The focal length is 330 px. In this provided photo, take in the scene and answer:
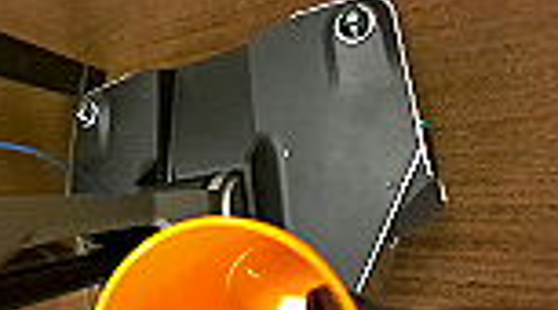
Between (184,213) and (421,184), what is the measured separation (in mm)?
283

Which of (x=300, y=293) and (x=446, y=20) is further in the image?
(x=446, y=20)

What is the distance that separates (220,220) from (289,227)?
31.6 cm

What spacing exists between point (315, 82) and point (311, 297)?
1.287ft

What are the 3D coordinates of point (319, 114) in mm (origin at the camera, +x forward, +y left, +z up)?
(463, -56, 57)

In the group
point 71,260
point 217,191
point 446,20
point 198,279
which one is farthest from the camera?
point 446,20

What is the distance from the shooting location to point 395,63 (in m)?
0.436

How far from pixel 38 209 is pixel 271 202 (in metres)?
0.264

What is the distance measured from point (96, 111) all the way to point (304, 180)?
0.462 metres

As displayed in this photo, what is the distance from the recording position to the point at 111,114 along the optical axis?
650 mm

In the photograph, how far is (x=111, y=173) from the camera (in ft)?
2.023

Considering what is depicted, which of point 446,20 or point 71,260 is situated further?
point 446,20

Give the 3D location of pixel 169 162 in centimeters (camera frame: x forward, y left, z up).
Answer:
(59.5, 19.6, -1.3)

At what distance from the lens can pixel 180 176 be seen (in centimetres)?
58.4

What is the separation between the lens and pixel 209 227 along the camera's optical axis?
135 mm

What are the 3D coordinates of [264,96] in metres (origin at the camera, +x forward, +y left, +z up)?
(0.504, 0.022, 0.089)

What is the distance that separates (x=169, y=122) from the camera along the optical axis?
2.024 feet

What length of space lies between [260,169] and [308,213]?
89mm

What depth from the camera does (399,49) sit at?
438 millimetres

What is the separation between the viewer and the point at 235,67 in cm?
59.5

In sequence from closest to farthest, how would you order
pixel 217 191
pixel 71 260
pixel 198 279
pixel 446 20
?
1. pixel 198 279
2. pixel 71 260
3. pixel 217 191
4. pixel 446 20

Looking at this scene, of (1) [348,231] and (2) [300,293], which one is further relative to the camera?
(1) [348,231]

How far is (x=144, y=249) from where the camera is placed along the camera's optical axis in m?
0.133
